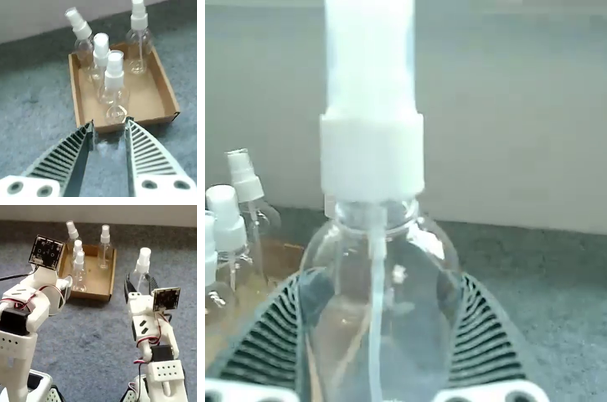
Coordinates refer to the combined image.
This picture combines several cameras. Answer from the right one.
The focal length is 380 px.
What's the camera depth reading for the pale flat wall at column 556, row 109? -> The depth is 39.2 centimeters.
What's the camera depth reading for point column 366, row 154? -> The depth is 8.5 centimeters.
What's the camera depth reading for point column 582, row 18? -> The depth is 34.9 centimeters.
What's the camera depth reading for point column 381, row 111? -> The depth is 8.4 centimeters.
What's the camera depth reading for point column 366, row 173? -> The depth is 8.6 centimeters.
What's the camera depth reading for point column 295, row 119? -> The depth is 43.9 centimeters.
